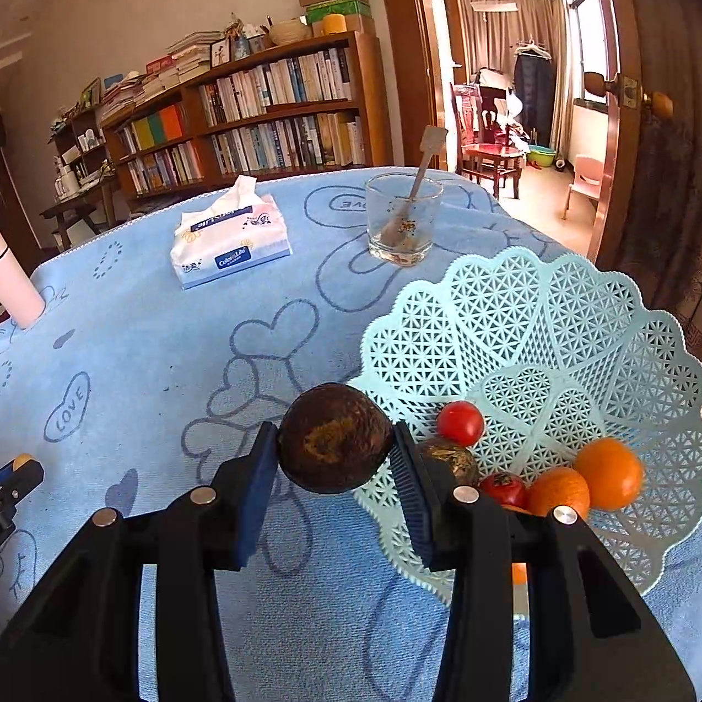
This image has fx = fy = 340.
If the dark brown fruit @ [336, 437] and the small orange fruit @ [556, 486] were both pushed rightward across the camera's view, which of the small orange fruit @ [556, 486] or the dark brown fruit @ [336, 437] would be in the lead? The small orange fruit.
Would a robot be mistaken if it reported that the tomato @ [459, 422] appears left of the dark brown fruit @ [336, 437] in the camera image? Yes.
Suppose scene points in front of the lens get negative z values. Which object's z is the maximum of the two, the tomato @ [459, 422] or the dark brown fruit @ [336, 437]? The dark brown fruit.
Which image direction, left or right, takes a centred tool away from the small orange fruit @ [556, 486]? Left.
